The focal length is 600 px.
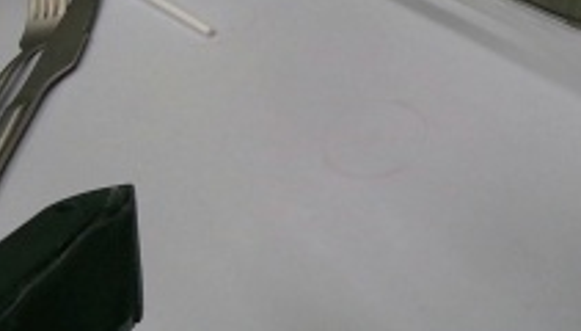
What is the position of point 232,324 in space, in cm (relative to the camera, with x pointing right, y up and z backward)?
(-1.7, -4.8, -18.4)

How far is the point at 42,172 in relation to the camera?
0.257m

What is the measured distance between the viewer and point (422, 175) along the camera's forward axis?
7.93 inches

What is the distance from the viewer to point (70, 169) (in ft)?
0.831

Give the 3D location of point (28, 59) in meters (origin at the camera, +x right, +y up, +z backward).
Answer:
(-0.132, 0.054, -0.319)

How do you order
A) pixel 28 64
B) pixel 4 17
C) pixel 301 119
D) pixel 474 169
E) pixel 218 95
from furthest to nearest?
pixel 4 17
pixel 28 64
pixel 218 95
pixel 301 119
pixel 474 169

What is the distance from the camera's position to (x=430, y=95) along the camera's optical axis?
226 mm

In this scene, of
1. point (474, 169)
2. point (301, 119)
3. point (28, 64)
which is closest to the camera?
point (474, 169)

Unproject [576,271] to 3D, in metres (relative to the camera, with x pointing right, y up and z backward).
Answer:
(0.081, -0.030, -0.162)

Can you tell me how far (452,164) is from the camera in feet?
0.658

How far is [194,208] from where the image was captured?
8.68 inches

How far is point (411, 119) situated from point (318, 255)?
65 mm

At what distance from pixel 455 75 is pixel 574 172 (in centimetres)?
6.4

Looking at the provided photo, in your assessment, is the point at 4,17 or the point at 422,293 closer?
the point at 422,293

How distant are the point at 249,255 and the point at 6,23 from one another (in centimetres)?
24.2

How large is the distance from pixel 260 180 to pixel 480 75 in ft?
0.306

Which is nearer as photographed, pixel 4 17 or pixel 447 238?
pixel 447 238

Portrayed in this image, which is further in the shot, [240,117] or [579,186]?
[240,117]

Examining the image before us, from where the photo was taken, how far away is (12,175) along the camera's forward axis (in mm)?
262

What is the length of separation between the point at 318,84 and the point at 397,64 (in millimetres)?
34

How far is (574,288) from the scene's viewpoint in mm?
160

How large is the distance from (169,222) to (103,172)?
4.5 cm

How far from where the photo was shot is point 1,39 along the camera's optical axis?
1.132 ft
